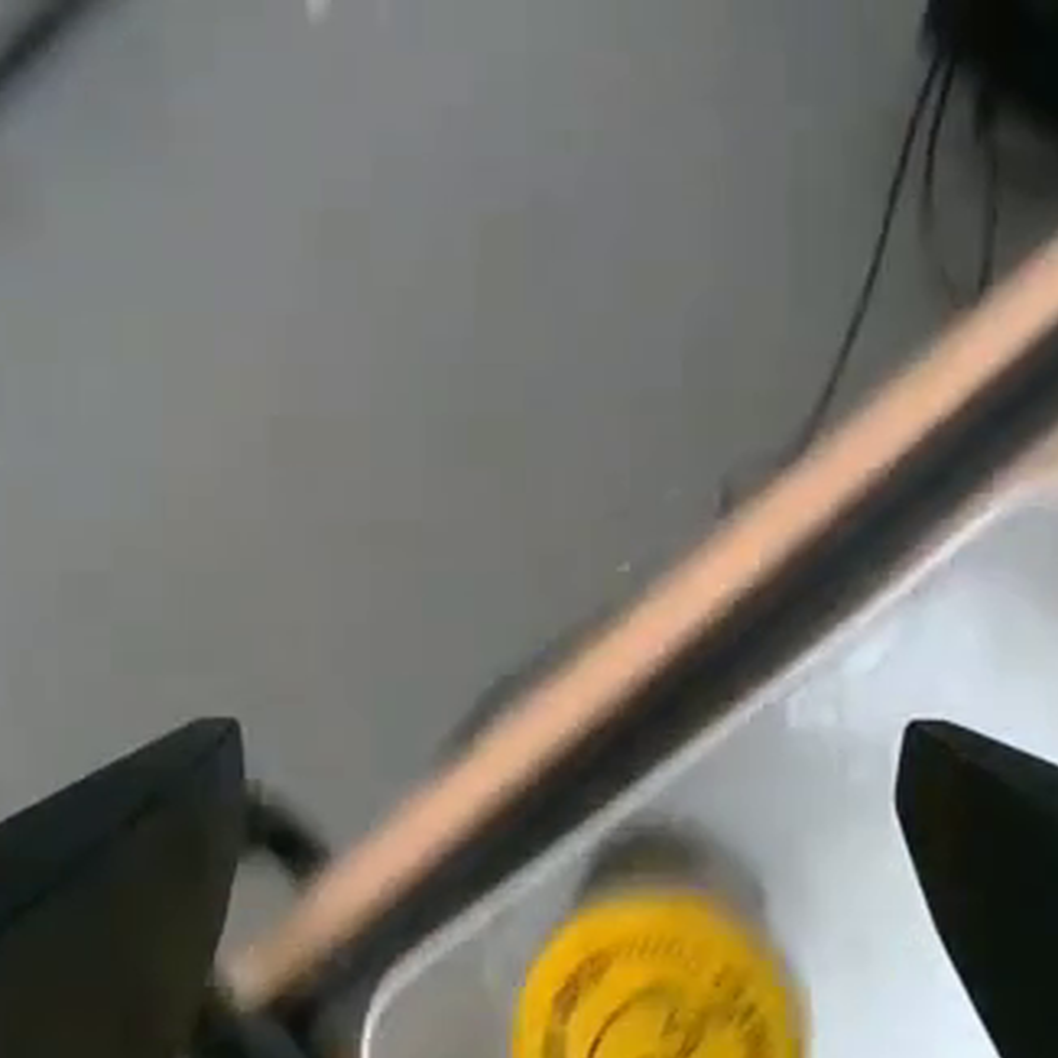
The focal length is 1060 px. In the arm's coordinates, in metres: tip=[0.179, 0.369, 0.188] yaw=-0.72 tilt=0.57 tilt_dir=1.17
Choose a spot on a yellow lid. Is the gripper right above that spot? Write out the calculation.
Yellow lid: pixel (657, 1043)
Where the gripper would land: (650, 787)
Error right in the image: about 0.004 m
Error up in the image: about -0.042 m
Image right, in the arm's axes = (cos(yaw), sin(yaw)) = (cos(-0.72), sin(-0.72)) = (0.752, -0.659)
Image up, in the arm's axes = (-sin(yaw), cos(yaw)) = (0.659, 0.752)
Move = error right * image right + error up * image up = 0.004 * (0.752, -0.659) + (-0.042) * (0.659, 0.752) = (-0.025, -0.034) m
Goal = tip + move = (0.179, 0.369) + (-0.025, -0.034) = (0.154, 0.335) m
Length of the move = sqrt((-0.025)^2 + (-0.034)^2) = 0.042 m
Lined up (within 0.02 m)? 0.042 >= 0.02, so no
